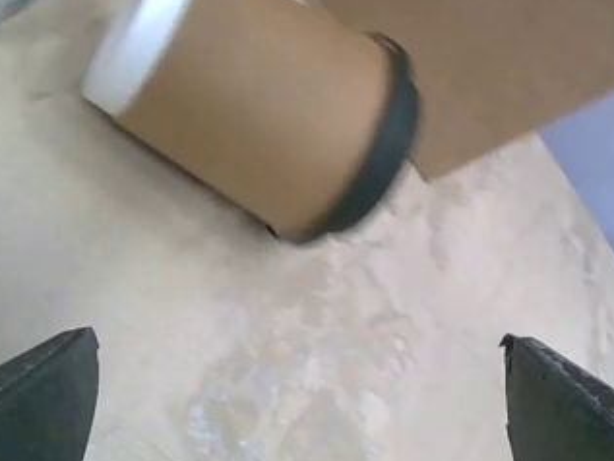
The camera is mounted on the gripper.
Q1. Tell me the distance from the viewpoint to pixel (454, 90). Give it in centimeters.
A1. ~39.3 cm

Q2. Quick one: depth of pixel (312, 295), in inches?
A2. ~12.9 in

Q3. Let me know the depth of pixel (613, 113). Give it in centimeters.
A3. ~57.7 cm

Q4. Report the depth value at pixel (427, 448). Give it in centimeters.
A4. ~34.8 cm

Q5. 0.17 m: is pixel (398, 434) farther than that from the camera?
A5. Yes

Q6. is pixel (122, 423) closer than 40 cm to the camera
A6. Yes

